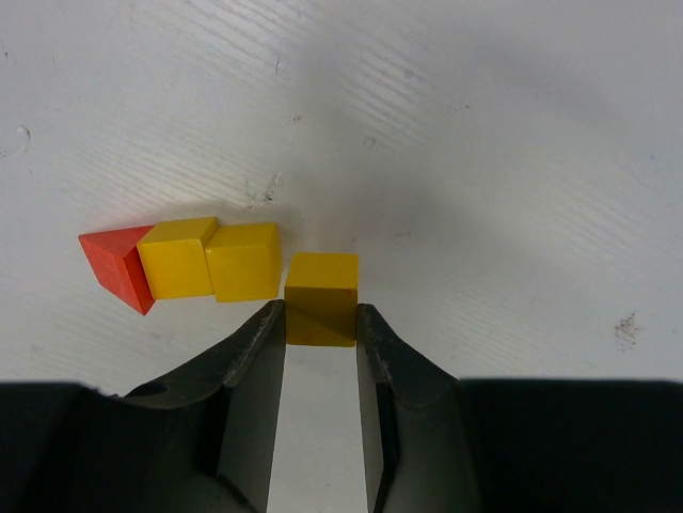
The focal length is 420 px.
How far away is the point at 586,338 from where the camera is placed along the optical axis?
0.704ft

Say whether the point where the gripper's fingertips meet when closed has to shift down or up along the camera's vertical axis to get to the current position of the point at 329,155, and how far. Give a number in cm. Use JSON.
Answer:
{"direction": "up", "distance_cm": 6.0}

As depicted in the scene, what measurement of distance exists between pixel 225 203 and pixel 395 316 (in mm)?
95

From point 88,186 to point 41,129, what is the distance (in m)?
0.03

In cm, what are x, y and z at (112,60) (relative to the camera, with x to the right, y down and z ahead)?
(-8.2, -7.4, 15.0)

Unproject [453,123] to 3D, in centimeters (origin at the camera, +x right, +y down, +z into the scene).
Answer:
(4.6, -5.5, 16.5)

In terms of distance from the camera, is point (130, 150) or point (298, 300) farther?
point (130, 150)

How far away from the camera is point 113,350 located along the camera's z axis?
20.4 centimetres

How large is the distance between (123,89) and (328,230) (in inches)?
3.76

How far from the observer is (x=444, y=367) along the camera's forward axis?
21.8 cm

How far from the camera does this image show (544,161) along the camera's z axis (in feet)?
0.57

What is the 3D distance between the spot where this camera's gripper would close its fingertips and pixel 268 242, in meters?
0.03

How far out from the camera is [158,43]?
148 mm

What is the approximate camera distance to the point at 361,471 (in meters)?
0.25

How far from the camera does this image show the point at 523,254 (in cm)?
19.2

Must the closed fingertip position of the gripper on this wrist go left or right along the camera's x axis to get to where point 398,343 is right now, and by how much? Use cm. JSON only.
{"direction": "right", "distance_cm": 2.0}

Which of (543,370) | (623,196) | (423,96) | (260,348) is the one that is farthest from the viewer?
(543,370)

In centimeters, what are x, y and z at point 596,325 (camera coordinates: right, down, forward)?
(13.2, 3.2, 21.1)

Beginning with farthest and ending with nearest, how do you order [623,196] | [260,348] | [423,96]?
1. [623,196]
2. [423,96]
3. [260,348]

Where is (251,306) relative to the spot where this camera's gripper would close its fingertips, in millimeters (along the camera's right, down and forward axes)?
(-35, 3, 47)

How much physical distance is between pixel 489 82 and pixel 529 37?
20mm

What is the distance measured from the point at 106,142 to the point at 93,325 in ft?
0.29

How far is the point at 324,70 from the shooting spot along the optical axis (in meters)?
0.15

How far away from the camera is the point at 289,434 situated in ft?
0.77

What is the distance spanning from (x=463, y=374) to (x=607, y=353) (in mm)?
78

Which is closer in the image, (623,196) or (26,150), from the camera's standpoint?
(26,150)
